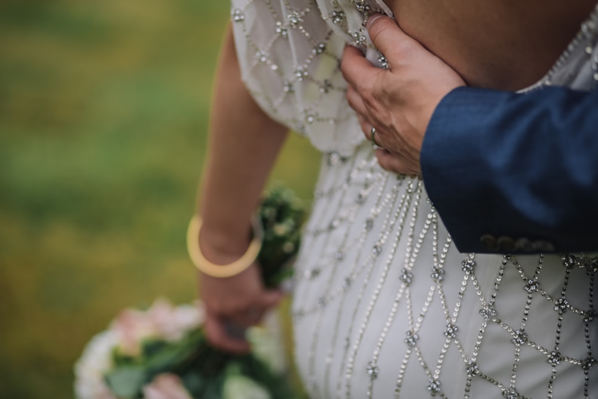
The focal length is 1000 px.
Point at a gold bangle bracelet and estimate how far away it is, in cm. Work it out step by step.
Location: (222, 268)
Endpoints: (187, 249), (258, 253)
Apparent span = sqrt((258 - 187)**2 + (253 - 249)**2) = 71 px
Actual span ~ 6.8 cm
Distance = focal length * actual span / apparent span = 1000 * 6.8 / 71 = 95.8 cm
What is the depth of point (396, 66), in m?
0.668
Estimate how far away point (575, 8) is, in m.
0.608
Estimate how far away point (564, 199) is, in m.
0.605
